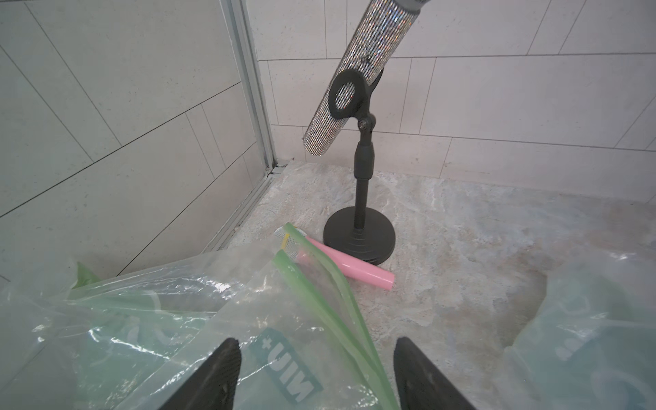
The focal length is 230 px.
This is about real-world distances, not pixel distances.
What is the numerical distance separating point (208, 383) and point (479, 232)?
399 mm

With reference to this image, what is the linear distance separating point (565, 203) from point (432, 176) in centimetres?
21.0

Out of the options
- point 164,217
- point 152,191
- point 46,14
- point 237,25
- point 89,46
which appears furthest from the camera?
point 237,25

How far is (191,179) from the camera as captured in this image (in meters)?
0.377

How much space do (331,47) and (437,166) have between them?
302mm

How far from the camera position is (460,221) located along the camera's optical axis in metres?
0.370

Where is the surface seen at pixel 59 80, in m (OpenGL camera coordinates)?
(-0.249, 0.122, -0.221)

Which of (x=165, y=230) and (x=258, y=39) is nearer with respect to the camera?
(x=165, y=230)

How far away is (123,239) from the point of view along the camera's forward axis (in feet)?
0.982

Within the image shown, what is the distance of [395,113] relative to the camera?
451 mm

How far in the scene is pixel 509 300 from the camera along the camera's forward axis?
0.912 feet

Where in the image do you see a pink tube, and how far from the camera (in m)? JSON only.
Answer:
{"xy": [354, 265], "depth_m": 0.304}

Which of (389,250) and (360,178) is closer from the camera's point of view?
(360,178)

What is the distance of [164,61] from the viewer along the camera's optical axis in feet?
0.994

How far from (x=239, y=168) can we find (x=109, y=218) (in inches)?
9.05

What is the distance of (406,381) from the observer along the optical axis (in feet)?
0.260

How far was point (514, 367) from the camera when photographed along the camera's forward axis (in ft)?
0.756

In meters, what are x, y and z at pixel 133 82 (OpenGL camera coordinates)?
(-0.222, 0.149, -0.275)
